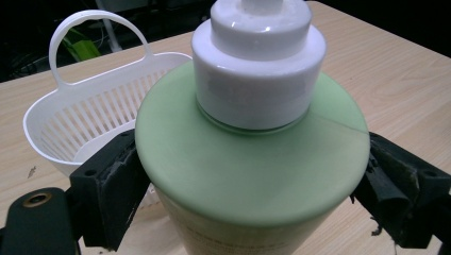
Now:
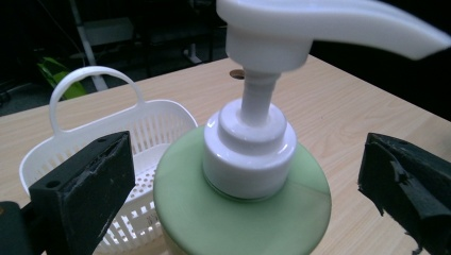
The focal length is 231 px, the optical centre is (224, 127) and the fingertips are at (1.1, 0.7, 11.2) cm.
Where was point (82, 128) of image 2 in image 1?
[87, 81]
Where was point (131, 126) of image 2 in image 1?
[140, 83]
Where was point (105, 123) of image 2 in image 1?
[112, 77]
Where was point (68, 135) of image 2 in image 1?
[73, 88]
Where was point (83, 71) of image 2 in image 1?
[82, 14]
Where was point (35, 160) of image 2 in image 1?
[40, 114]
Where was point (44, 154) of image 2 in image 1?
[49, 108]
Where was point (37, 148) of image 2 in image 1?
[41, 101]
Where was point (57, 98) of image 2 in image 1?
[56, 45]
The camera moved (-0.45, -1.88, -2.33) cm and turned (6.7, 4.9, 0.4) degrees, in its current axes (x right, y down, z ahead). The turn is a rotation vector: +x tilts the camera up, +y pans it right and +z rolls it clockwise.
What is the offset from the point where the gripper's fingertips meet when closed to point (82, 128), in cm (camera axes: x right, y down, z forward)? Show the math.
Same point in image 1: (87, 81)
Lens distortion: small
With the camera's turn undone = (87, 81) rotated by (-6.7, -4.9, -0.4) degrees = (61, 108)
Parallax in x = 61 − 82 = -21 px
Pixels from centre = 61 − 224 = -163 px
Depth = (focal length × move right − pixels from centre × move ahead) / parallax = (231 × (-0.45) − (-163) × (-2.33)) / (-21) = (-103.95 − 379.79) / (-21) = -483.74 / (-21) = 23.0 cm
Right of the camera = (x − centre x) × depth / focal length = (82 − 224) × 23.0 / 231 = -14.1 cm
Down from the camera = (y − centre y) × depth / focal length = (128 − 127) × 23.0 / 231 = 0.1 cm
Offset = (right, down, depth) − fingertips = (-14.1, 0.1, 23.0) − (1.1, 0.7, 11.2) = (-15.2, -0.6, 11.8) cm
Would closing now pinch that exact spot? no
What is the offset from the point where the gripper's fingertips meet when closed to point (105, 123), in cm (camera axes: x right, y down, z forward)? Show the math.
Same point in image 1: (112, 77)
Lens distortion: small
With the camera's turn undone = (112, 77) rotated by (-6.7, -4.9, -0.4) degrees = (89, 104)
Parallax in y = 104 − 123 = -19 px
Pixels from centre = 104 − 127 = -23 px
Depth = (focal length × move down − pixels from centre × move ahead) / parallax = (231 × (-1.88) − (-23) × (-2.33)) / (-19) = (-434.28 − 53.59) / (-19) = -487.87 / (-19) = 25.7 cm
Right of the camera = (x − centre x) × depth / focal length = (105 − 224) × 25.7 / 231 = -13.2 cm
Down from the camera = (y − centre y) × depth / focal length = (123 − 127) × 25.7 / 231 = -0.4 cm
Offset = (right, down, depth) − fingertips = (-13.2, -0.4, 25.7) − (1.1, 0.7, 11.2) = (-14.3, -1.1, 14.5) cm
Would closing now pinch that exact spot? no
